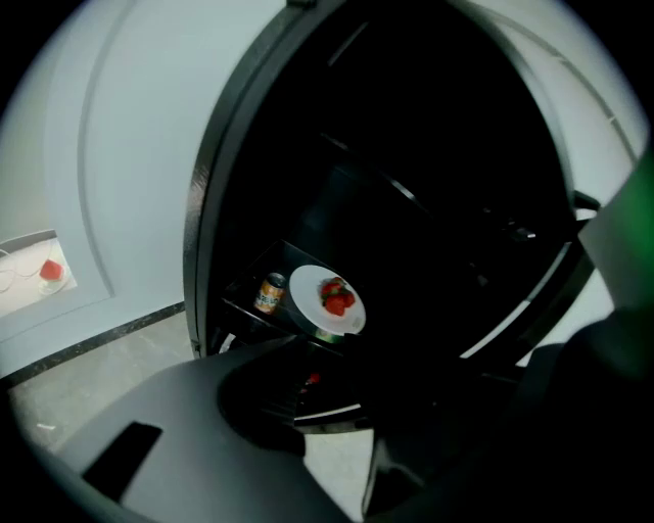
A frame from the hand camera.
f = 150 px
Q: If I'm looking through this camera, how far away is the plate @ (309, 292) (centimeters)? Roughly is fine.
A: 26 cm.
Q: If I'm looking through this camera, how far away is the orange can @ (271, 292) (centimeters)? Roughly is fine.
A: 38 cm.
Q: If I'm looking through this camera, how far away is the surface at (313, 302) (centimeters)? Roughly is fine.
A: 24 cm.
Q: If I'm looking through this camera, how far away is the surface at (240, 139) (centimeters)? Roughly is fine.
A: 7 cm.
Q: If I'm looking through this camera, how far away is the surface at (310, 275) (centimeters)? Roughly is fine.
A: 29 cm.
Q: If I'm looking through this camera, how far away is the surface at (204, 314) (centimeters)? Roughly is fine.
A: 16 cm.
